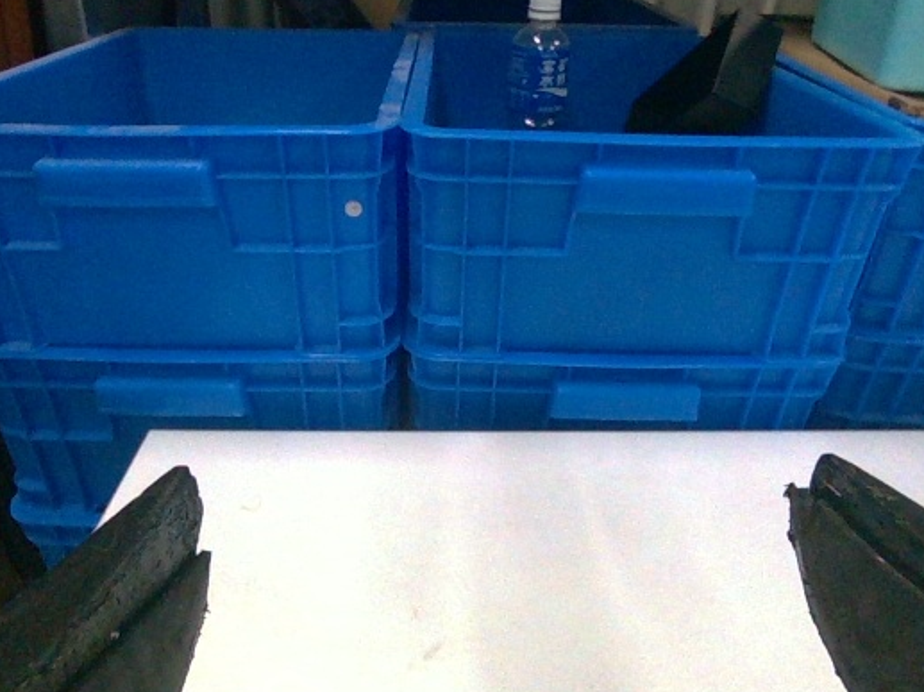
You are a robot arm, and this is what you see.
(1) How far is the big dark-blue crate seen at (463,390) from my fingertips in cm? Round it. Just the number.
Solution: 42
